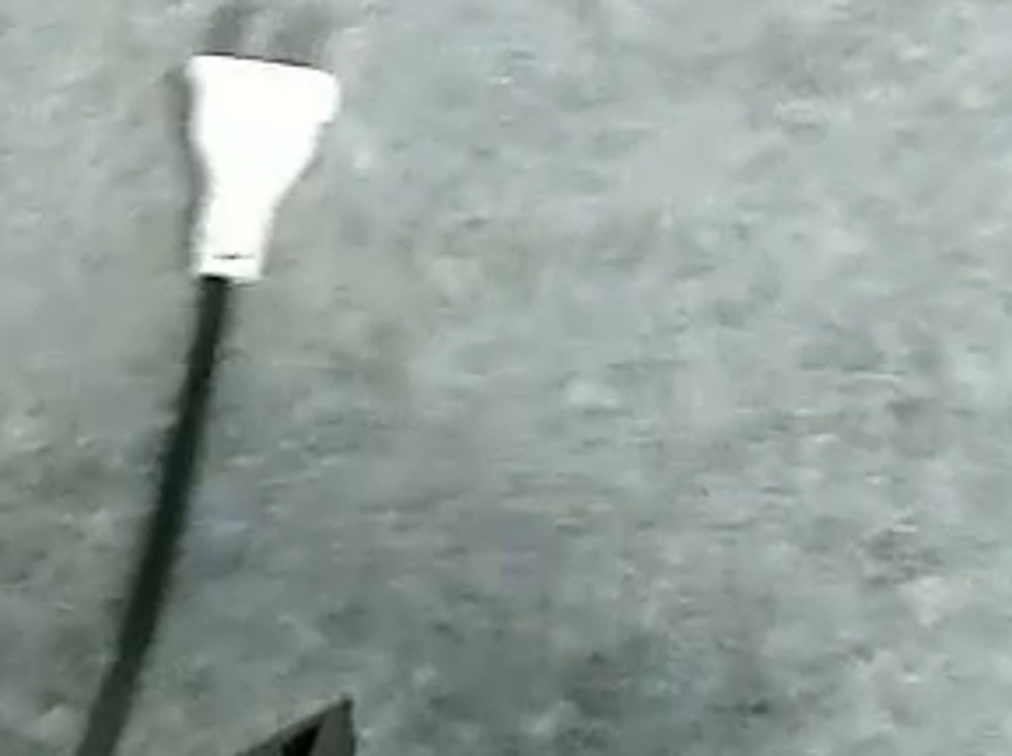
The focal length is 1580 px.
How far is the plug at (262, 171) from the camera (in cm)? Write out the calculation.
Actual size ~ 3.5 cm
Opposite edges: (262, 61), (262, 264)
Size in pixels = 264 - 61 = 203 px
Depth = focal length * actual size / size in pixels = 1580 * 3.5 / 203 = 27.2 cm
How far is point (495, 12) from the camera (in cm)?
29.0
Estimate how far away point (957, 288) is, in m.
0.269
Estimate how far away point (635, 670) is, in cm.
25.3
